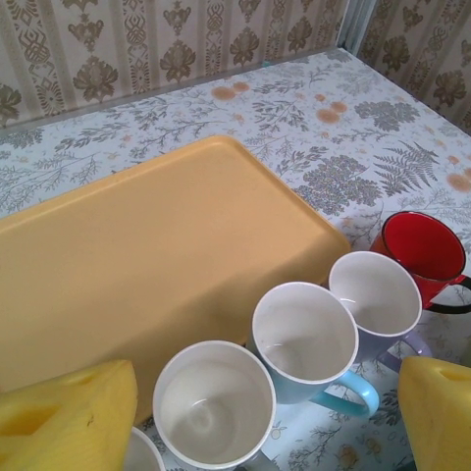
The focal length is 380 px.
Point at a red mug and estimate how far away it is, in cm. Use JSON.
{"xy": [415, 239], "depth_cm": 43.3}
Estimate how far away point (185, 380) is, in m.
0.286
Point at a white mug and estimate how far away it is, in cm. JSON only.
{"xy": [214, 401], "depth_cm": 33.5}
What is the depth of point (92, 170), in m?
0.493
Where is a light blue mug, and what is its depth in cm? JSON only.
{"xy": [303, 333], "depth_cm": 34.4}
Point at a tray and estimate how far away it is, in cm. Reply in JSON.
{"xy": [151, 260], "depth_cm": 42.1}
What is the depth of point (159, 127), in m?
0.567
